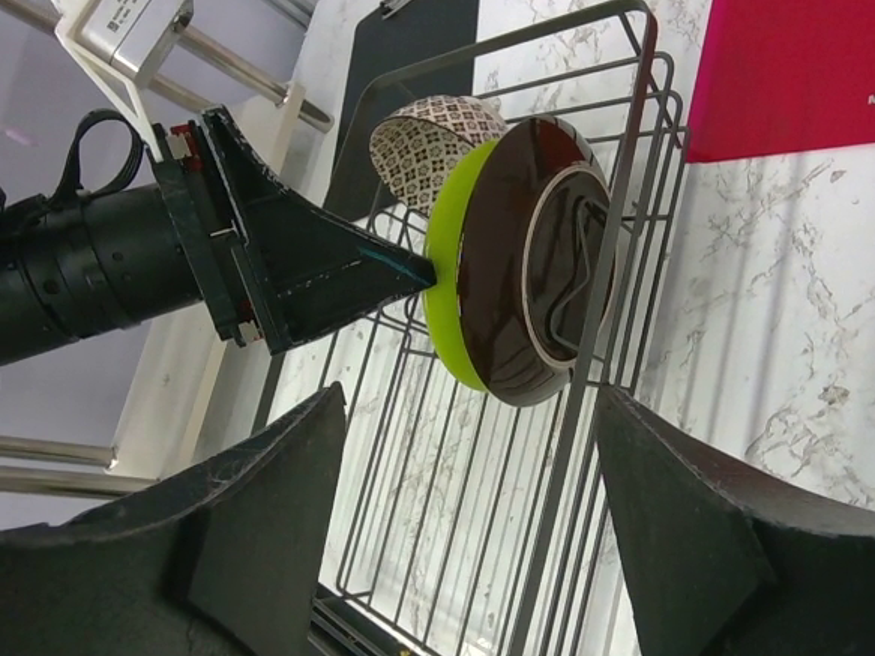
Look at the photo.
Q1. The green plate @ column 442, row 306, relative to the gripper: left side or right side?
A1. left

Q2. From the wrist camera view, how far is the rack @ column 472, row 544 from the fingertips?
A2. 29 cm

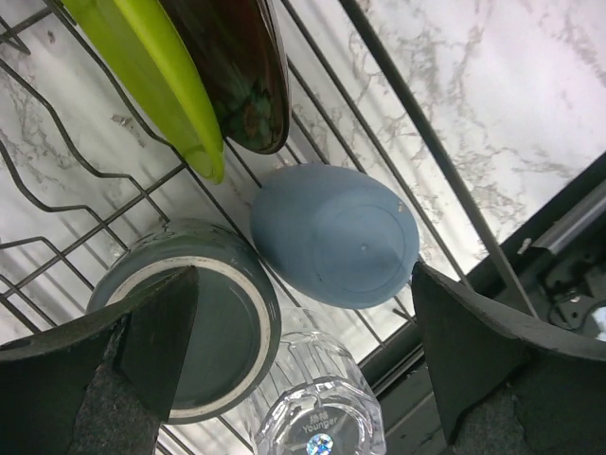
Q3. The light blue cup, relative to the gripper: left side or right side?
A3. right

